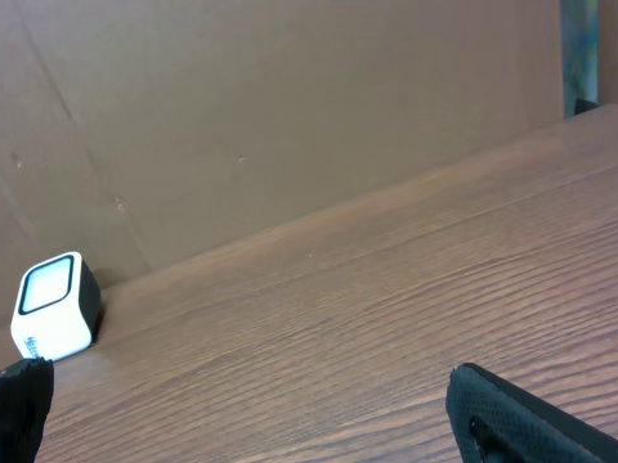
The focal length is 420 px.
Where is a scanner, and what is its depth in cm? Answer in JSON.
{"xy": [53, 306], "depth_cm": 50.7}
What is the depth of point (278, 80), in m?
0.578
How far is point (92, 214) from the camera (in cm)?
62.8
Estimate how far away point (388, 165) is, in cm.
63.7
